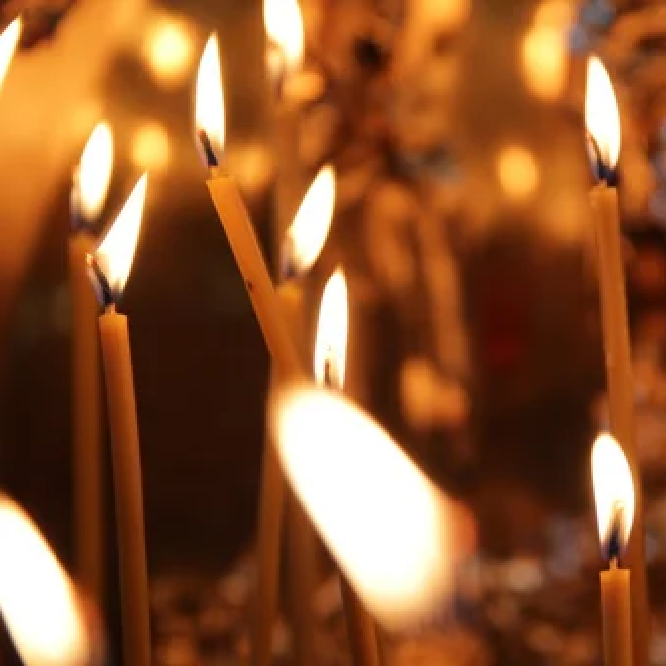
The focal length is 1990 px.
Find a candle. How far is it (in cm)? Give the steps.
Location: (88, 361)
Opposite edges: (92, 595), (100, 123)
Size in the image = sqrt((100 - 92)**2 + (595 - 123)**2) = 472 px
Physical size ~ 12.0 cm
Depth = focal length * physical size / size in the image = 1990 * 12.0 / 472 = 50.6 cm
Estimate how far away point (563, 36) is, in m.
0.631
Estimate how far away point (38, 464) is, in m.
0.610
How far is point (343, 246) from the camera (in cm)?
62.4
